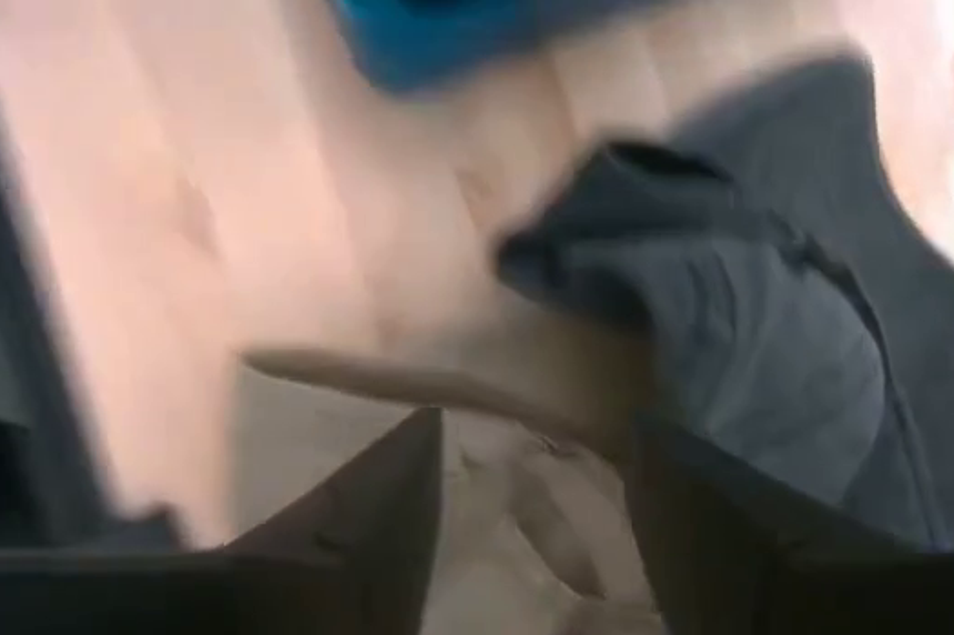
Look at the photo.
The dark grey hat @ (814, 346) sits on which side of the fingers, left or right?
right

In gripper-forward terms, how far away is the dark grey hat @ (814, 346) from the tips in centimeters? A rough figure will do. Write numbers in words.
nine centimetres

